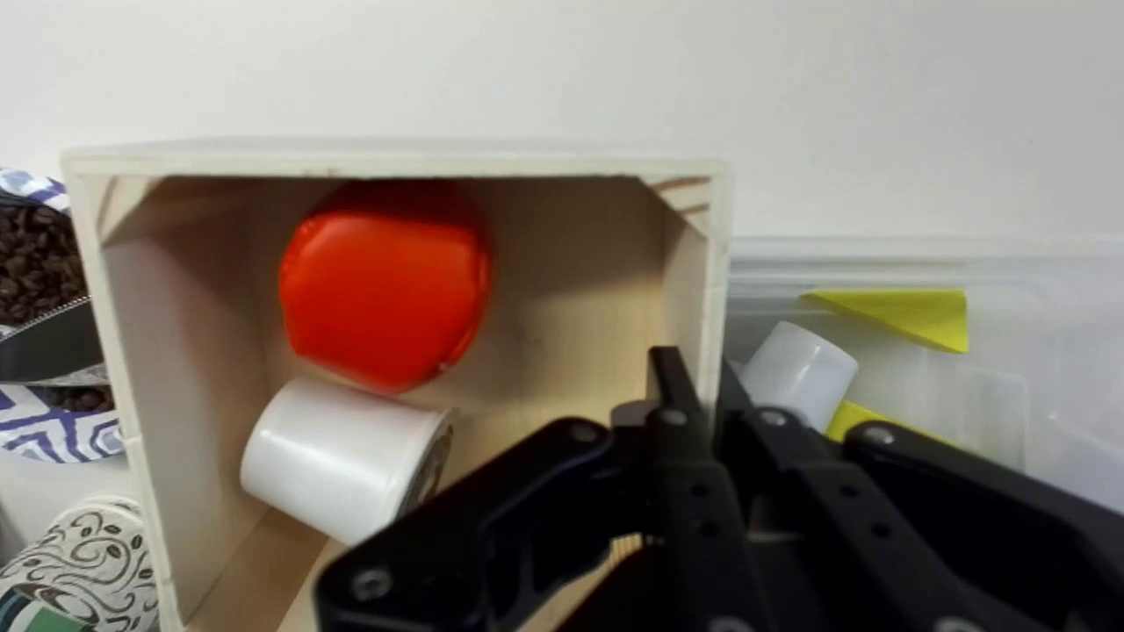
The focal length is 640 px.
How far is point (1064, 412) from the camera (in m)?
0.294
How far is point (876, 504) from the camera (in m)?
0.094
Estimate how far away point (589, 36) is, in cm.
27.6
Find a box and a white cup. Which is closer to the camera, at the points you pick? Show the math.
Box: pixel (610, 225), depth ≈ 18.0 cm
White cup: pixel (345, 455), depth ≈ 15.6 cm
Compare the depths: 15.6 < 18.0
Closer to the camera: white cup
